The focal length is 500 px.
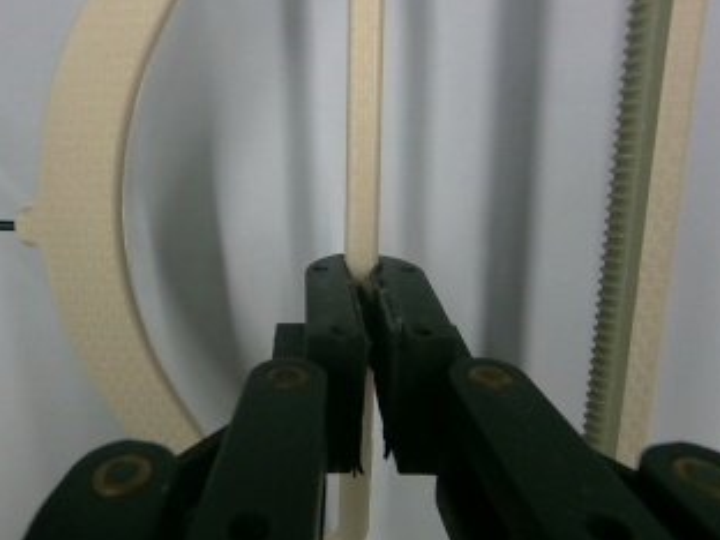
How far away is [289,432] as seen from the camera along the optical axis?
5.5cm

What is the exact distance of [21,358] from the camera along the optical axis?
0.140 metres

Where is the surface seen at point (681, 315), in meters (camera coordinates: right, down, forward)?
(0.083, 0.012, 0.136)

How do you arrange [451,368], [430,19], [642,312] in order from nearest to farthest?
[451,368] < [642,312] < [430,19]

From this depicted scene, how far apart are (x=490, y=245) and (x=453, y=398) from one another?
0.074 metres

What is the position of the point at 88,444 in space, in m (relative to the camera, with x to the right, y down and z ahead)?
(-0.081, 0.052, 0.143)

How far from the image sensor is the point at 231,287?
13.6cm

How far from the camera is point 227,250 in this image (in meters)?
0.135

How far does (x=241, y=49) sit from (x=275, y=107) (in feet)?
0.056

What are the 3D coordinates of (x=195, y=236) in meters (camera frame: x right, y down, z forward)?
(-0.045, -0.009, 0.134)

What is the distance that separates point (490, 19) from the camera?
0.126 m

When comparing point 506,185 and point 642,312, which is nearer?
point 642,312

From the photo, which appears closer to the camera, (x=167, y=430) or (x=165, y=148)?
(x=167, y=430)

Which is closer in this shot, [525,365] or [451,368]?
[451,368]

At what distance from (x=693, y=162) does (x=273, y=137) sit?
0.105 metres

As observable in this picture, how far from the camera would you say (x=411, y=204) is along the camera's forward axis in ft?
0.435

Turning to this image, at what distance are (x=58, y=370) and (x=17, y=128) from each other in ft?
0.229

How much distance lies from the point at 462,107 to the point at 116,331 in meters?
0.097

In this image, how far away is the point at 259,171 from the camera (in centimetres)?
13.1

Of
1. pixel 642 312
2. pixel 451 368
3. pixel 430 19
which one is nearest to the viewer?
pixel 451 368

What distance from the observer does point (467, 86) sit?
0.128m

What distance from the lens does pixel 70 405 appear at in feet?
0.465

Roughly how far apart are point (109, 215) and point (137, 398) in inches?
1.38
